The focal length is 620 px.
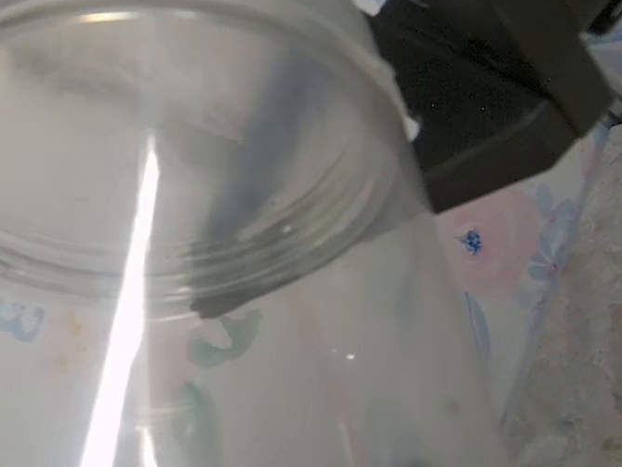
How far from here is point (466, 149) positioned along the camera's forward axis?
4.77 inches

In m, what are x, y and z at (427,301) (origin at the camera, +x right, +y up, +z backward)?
(0.013, -0.007, -0.085)

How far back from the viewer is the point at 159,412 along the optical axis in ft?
0.20

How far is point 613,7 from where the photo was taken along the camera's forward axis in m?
0.10

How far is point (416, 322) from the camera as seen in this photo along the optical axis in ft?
0.27

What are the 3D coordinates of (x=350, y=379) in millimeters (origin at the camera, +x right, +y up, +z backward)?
(3, -14, -73)

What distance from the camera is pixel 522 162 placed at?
0.403 ft

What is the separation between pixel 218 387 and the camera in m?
0.07

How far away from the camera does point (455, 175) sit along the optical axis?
0.12m

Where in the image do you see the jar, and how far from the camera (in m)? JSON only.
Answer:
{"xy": [93, 328], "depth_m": 0.063}

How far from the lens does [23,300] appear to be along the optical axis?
0.204 feet
